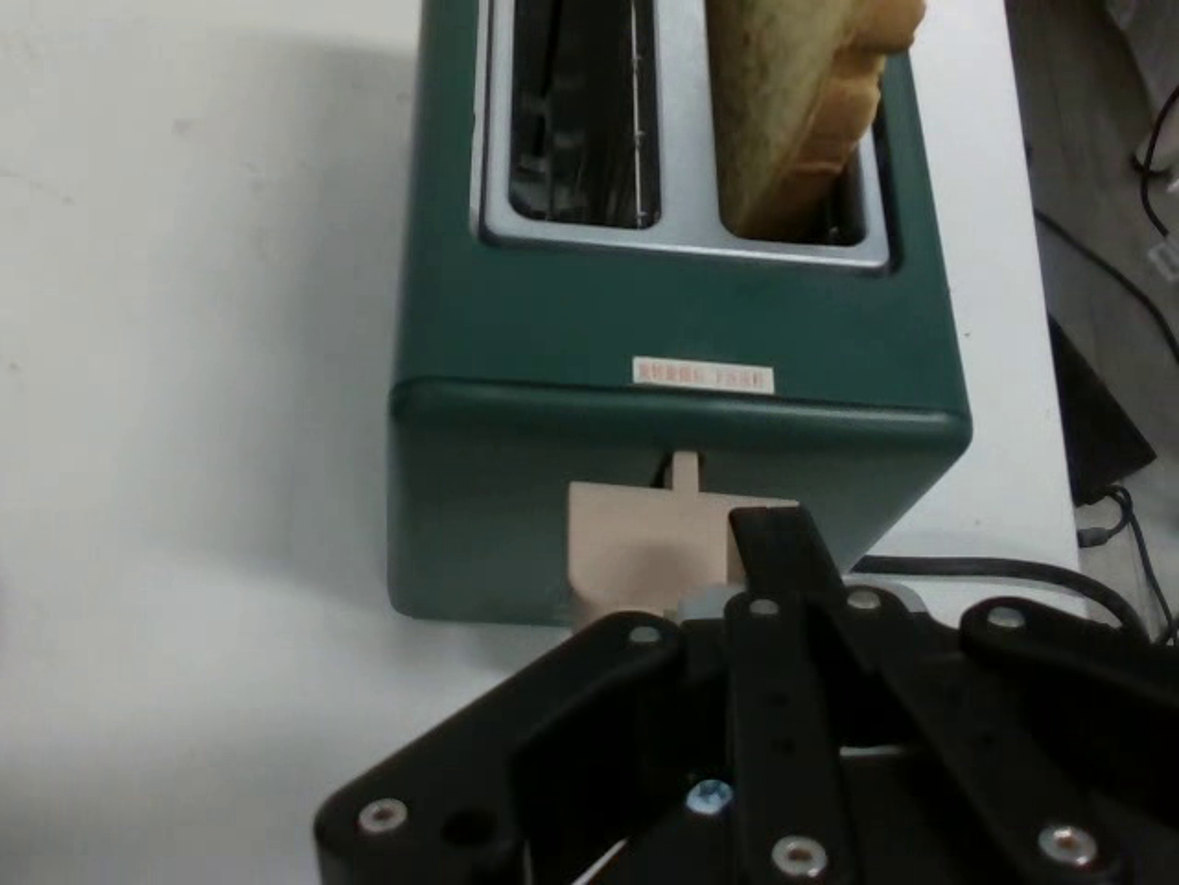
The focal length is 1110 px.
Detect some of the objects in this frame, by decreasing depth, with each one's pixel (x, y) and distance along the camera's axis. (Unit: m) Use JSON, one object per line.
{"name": "bread slice", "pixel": [796, 82], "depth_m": 0.272}
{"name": "green toaster", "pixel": [577, 301], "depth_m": 0.241}

